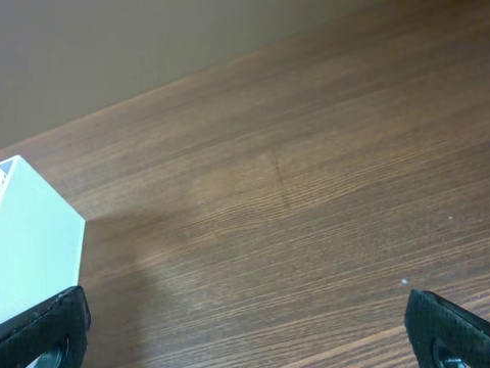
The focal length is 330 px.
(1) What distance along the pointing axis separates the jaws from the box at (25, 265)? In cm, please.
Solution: 13.5
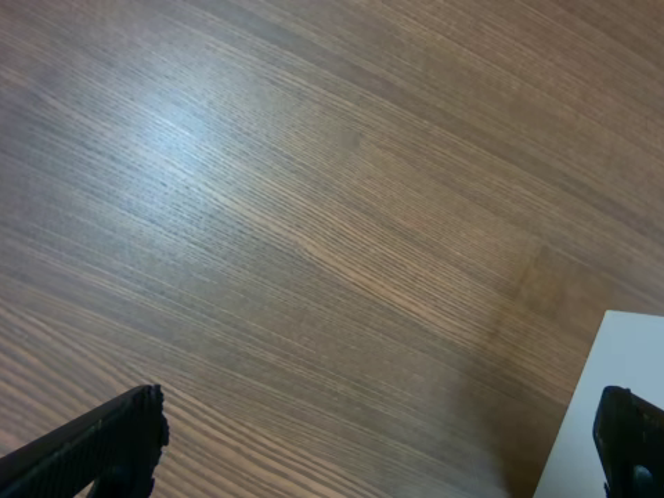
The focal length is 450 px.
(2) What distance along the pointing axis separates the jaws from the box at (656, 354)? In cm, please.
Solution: 15.8
